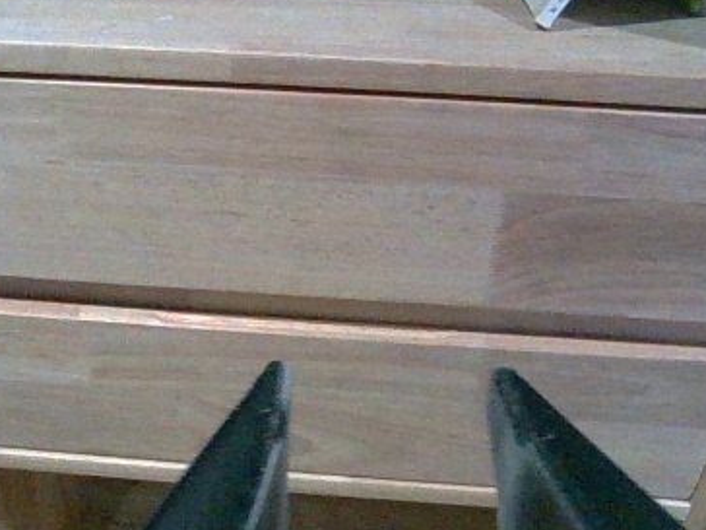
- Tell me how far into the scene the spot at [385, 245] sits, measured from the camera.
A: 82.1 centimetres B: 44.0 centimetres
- B
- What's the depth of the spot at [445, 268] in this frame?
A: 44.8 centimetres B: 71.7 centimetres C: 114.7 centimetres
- A
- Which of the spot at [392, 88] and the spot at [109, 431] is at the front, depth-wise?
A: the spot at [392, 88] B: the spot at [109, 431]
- A
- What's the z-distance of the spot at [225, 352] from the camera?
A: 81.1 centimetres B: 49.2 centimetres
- B
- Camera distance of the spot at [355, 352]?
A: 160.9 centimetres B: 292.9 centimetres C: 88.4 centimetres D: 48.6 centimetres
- D
